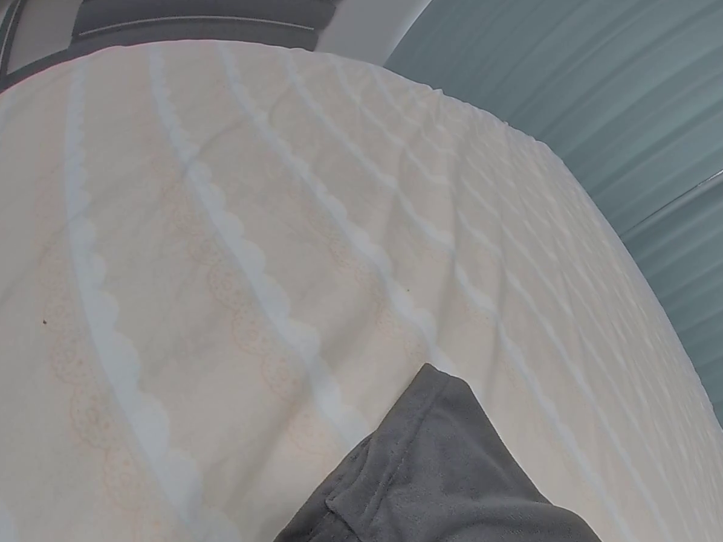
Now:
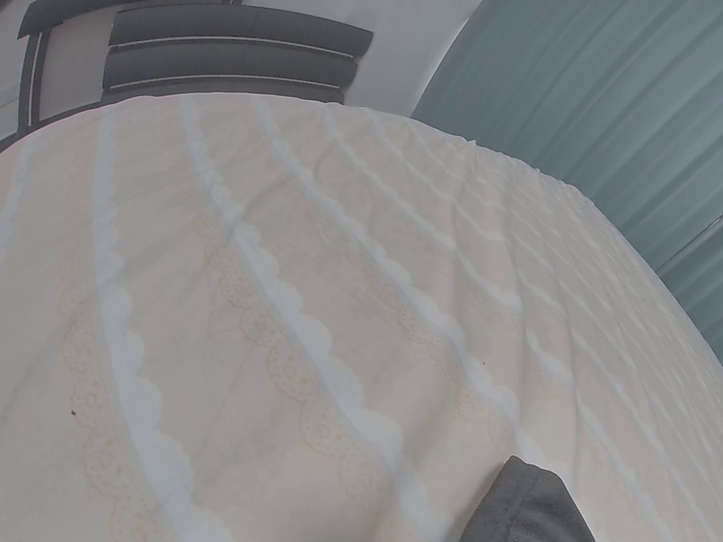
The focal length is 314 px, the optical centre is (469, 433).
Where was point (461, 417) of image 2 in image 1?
[379, 332]
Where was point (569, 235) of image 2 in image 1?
[526, 188]
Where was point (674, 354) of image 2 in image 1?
[621, 311]
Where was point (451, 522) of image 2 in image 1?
[360, 417]
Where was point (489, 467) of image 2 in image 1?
[402, 376]
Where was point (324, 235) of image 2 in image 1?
[270, 172]
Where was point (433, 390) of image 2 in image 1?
[355, 307]
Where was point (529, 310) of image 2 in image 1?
[464, 249]
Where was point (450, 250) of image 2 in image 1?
[391, 189]
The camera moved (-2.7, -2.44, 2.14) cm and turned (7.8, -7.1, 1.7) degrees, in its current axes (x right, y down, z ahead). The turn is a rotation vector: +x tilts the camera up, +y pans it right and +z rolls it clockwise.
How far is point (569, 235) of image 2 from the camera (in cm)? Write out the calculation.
Match in image 1: (526, 188)
Lens distortion: too large to triangulate
Depth: about 47.0 cm
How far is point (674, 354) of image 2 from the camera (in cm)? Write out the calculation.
Match in image 1: (621, 311)
Lens distortion: too large to triangulate
Depth: about 49.2 cm
